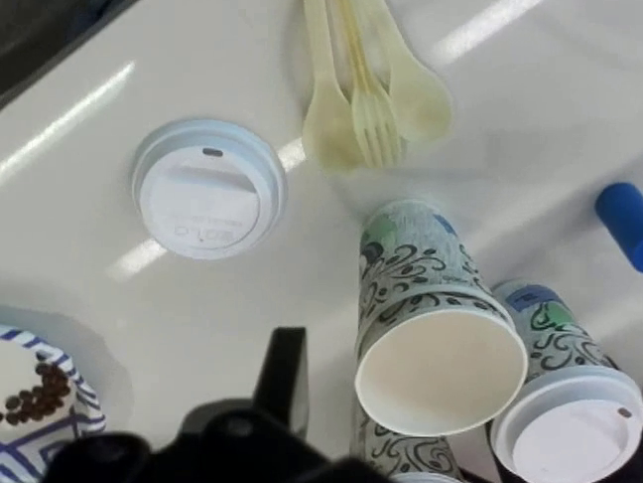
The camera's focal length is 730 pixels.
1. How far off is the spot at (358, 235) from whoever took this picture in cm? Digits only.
47.0
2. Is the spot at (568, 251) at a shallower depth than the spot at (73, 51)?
no
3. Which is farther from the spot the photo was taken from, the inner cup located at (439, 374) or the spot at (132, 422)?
spot at (132, 422)
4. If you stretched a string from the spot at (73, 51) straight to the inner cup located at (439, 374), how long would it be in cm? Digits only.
25.6
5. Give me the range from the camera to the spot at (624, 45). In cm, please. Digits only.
40.5
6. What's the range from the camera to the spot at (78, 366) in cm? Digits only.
52.1
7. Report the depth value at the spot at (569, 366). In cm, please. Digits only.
40.7
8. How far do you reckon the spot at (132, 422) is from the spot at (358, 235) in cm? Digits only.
23.3
